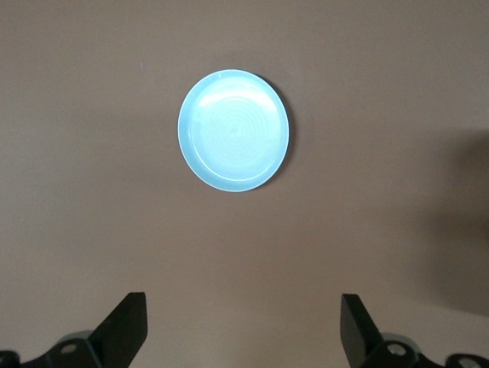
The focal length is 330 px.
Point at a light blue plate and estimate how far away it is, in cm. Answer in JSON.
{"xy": [232, 119], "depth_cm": 51.4}
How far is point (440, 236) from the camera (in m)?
0.462
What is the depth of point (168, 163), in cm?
57.5
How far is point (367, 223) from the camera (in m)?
0.490
